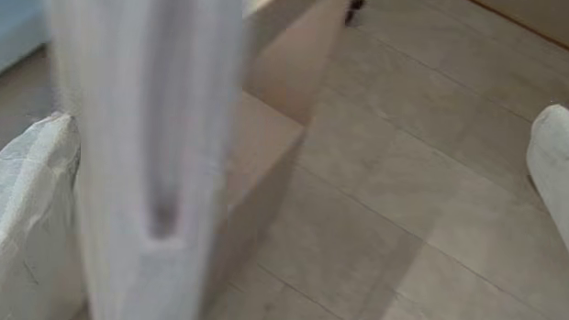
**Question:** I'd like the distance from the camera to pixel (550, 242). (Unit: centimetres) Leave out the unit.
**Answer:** 166.0

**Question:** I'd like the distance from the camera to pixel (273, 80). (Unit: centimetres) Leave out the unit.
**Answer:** 116.5

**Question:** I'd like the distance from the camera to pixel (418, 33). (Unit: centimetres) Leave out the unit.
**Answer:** 206.8

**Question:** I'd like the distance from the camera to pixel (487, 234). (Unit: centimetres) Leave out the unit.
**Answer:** 163.4

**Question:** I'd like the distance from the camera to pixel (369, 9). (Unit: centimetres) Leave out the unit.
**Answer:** 208.7

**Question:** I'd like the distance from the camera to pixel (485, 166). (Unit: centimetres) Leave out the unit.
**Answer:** 177.6

